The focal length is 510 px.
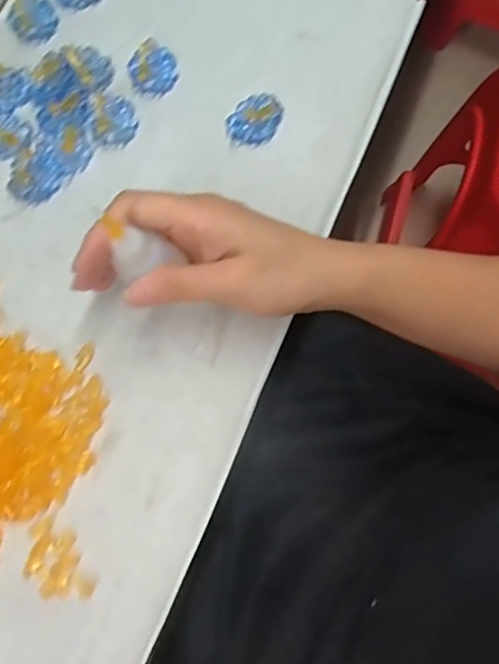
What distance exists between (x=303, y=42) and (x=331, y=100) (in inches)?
1.85

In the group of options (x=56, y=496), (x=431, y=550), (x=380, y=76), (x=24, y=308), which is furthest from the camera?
(x=380, y=76)

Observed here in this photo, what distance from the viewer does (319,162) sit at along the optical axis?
313mm

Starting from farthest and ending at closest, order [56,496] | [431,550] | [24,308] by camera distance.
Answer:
[24,308]
[56,496]
[431,550]

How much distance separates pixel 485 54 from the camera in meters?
1.135

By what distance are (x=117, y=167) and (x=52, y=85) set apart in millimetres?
64

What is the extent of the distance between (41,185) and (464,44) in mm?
1182

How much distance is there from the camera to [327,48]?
33.4 centimetres

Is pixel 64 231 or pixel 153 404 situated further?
pixel 64 231

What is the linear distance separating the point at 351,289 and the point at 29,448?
0.187m

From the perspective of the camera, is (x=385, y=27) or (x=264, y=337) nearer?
(x=264, y=337)

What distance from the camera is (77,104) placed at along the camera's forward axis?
32.0 cm

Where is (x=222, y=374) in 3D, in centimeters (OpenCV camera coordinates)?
(-1.5, 2.4, 28.3)

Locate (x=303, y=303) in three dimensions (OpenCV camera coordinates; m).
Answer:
(0.027, -0.014, 0.249)

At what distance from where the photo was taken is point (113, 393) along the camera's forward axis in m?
0.281

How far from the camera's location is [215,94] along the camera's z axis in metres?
0.327

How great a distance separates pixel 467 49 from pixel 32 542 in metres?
1.314

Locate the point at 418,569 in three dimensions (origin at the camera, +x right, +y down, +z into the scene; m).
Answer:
(0.075, 0.105, 0.223)

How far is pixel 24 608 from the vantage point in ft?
0.823

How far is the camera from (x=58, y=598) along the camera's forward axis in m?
0.252

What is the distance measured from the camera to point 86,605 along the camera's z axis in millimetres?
251

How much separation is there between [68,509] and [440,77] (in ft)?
4.237

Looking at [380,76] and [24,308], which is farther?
[380,76]
